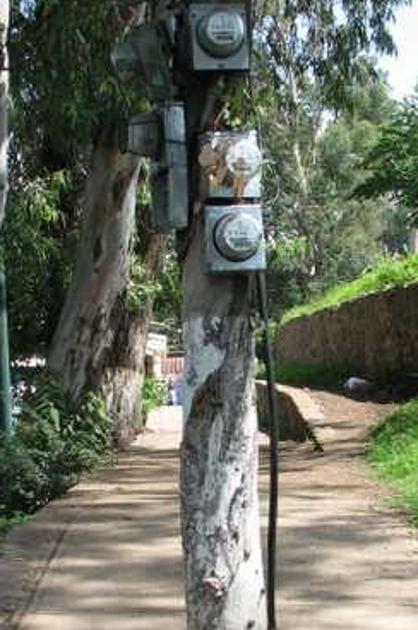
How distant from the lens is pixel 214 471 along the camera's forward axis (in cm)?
420

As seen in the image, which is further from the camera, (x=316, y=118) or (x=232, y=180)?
(x=316, y=118)

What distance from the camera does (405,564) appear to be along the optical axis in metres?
6.24

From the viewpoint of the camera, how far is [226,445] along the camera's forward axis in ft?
13.8

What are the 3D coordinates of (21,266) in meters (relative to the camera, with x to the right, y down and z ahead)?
(-2.50, -0.65, 14.76)

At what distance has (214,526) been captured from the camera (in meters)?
4.16

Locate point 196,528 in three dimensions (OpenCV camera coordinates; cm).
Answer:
(-5, 80, 417)

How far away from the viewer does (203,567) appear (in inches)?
163

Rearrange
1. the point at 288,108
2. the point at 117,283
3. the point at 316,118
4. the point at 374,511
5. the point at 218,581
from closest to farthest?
the point at 218,581, the point at 374,511, the point at 117,283, the point at 288,108, the point at 316,118

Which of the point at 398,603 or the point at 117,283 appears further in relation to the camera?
the point at 117,283

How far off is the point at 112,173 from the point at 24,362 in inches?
230

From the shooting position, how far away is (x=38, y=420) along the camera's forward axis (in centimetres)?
1169

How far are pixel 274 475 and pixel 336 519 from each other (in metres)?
3.52

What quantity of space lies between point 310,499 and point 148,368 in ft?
65.9

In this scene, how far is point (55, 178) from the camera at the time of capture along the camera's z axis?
14174 millimetres

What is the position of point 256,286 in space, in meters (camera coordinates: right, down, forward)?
(0.18, -0.11, 4.28)

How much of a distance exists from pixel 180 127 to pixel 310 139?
34.0 m

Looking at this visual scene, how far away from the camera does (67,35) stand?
36.0ft

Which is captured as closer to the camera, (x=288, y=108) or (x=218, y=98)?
(x=218, y=98)

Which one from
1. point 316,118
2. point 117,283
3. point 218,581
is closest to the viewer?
point 218,581

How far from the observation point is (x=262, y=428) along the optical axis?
19584mm

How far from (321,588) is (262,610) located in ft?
5.48

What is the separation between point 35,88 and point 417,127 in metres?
17.5
